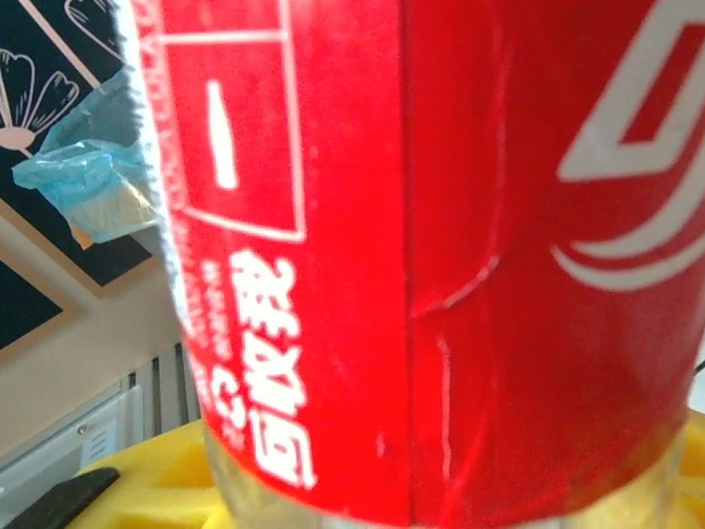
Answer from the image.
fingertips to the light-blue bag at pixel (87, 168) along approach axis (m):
0.178
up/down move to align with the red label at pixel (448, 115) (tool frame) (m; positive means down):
-0.059
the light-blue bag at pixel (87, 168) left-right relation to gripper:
left
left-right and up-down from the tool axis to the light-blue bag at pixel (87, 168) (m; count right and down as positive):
-0.174, 0.025
